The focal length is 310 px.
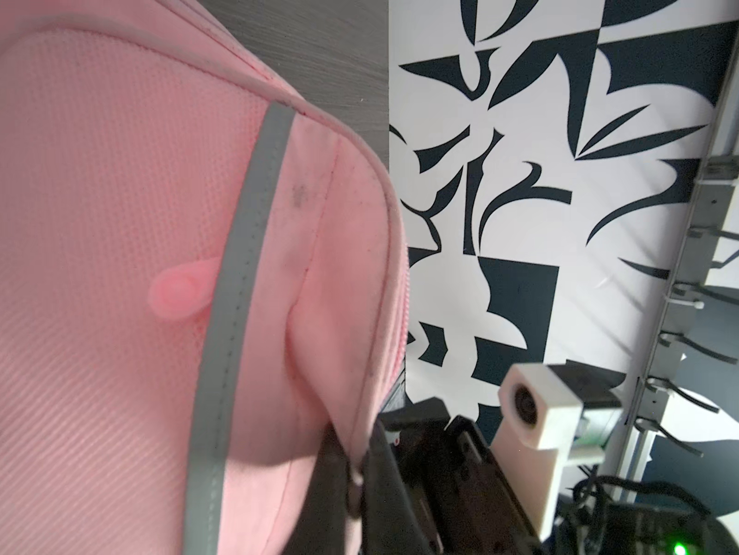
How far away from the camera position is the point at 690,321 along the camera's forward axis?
1.556 feet

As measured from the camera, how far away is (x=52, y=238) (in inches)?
2.55

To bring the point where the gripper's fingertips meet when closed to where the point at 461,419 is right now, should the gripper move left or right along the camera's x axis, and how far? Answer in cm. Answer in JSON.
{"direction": "right", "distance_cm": 6.8}

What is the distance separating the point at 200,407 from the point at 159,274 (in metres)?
0.032

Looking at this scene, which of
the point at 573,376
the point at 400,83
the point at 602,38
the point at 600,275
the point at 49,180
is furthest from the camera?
the point at 400,83

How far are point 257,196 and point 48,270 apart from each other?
0.048 m

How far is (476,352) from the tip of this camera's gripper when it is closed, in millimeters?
637

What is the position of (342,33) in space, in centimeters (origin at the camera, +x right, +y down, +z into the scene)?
(-3.7, -30.3, 40.0)

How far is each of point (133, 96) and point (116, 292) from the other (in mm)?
46

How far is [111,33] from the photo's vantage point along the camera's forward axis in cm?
7.0

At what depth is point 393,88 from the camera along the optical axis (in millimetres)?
590

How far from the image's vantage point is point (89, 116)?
0.069 metres

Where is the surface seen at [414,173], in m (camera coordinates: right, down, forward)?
(0.089, -0.197, 0.624)

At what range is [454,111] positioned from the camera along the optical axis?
0.556m

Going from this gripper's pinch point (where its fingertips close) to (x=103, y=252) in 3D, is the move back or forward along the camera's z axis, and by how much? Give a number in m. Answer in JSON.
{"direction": "back", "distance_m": 0.028}

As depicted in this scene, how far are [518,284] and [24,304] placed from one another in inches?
25.17

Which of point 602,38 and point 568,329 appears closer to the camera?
point 602,38

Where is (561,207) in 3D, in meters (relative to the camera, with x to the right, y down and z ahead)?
(0.313, -0.109, 0.529)

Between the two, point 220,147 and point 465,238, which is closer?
point 220,147

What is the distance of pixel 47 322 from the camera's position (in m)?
0.065

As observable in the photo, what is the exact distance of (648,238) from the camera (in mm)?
491

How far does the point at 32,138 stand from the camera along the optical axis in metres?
0.065

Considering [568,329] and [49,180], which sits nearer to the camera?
[49,180]

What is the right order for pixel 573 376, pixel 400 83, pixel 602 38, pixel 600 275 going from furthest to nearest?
pixel 400 83, pixel 600 275, pixel 602 38, pixel 573 376

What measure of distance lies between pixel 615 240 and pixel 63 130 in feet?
2.087

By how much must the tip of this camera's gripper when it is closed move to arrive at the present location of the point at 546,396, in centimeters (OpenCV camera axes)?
(8.7, 0.3, 5.4)

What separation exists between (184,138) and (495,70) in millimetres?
576
